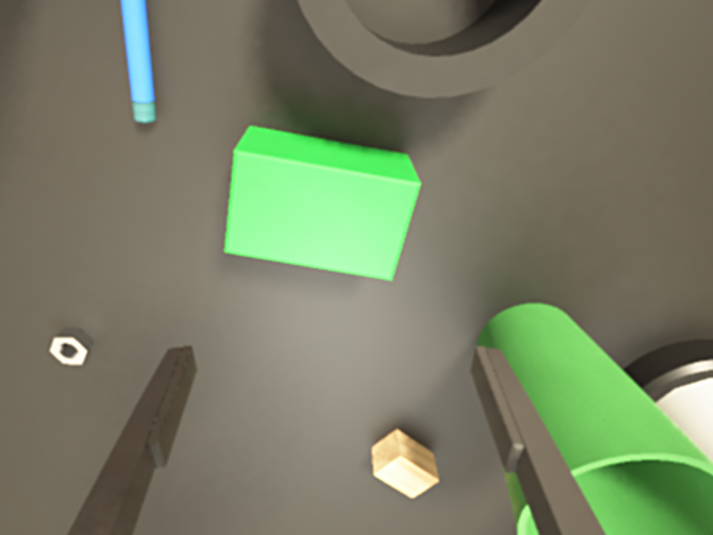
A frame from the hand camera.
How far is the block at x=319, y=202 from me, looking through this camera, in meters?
0.192m.

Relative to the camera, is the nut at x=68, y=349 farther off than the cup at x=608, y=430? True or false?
True.

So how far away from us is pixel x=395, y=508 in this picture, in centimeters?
36.8cm.

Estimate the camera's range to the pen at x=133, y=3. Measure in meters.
0.175m.

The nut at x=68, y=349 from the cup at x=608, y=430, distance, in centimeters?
28.4cm.

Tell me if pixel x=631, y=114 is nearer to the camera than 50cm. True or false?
True.

